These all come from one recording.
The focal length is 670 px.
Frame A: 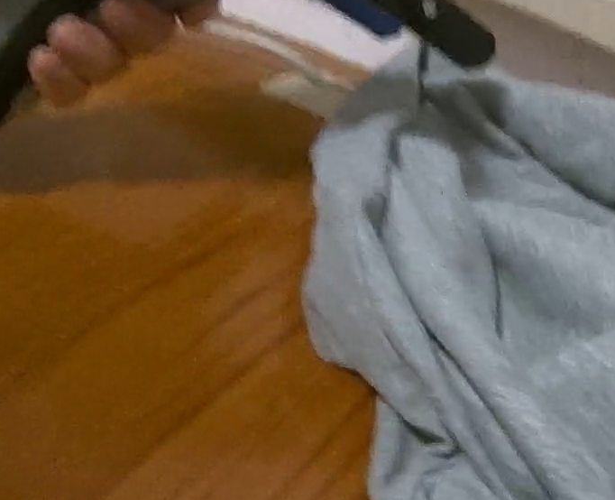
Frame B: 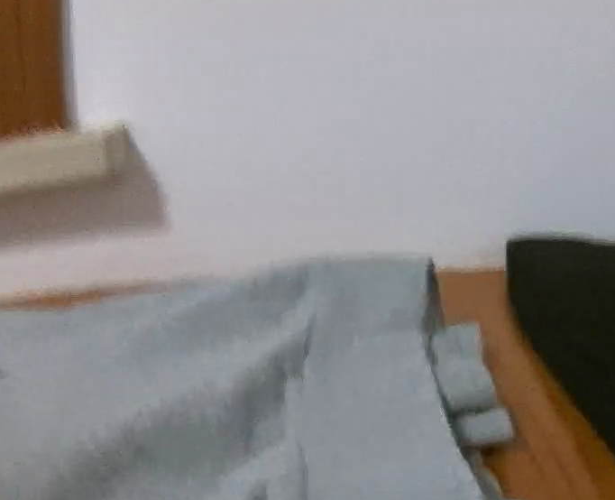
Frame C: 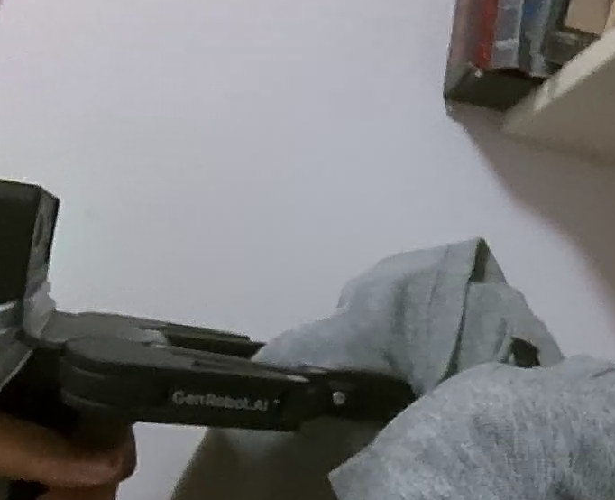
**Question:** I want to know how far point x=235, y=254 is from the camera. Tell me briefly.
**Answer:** From the lens, point x=235, y=254 is about 16.0 inches away.

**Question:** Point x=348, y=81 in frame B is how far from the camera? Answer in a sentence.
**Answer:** In camera coordinates, point x=348, y=81 in frame B has a depth of 17.2 inches.

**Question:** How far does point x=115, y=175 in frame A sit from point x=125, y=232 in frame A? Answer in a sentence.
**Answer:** The estimated distance from point x=115, y=175 in frame A to point x=125, y=232 in frame A is 1.7 inches.

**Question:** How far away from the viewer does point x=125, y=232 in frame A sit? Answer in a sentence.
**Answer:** Point x=125, y=232 in frame A appears at a camera distance of 9.8 inches.

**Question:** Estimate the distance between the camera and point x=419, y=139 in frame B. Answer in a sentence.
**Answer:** Point x=419, y=139 in frame B lies at roughly 17.6 inches from the camera.

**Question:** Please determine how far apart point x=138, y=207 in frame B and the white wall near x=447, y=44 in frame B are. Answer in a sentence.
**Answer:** Between point x=138, y=207 in frame B and the white wall near x=447, y=44 in frame B, the distance is 9.2 inches.

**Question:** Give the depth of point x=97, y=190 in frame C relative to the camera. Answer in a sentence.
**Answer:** Point x=97, y=190 in frame C is at a depth of 16.0 inches.

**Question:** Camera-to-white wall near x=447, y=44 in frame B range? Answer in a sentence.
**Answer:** Measured from the camera, the white wall near x=447, y=44 in frame B is 16.9 inches away.

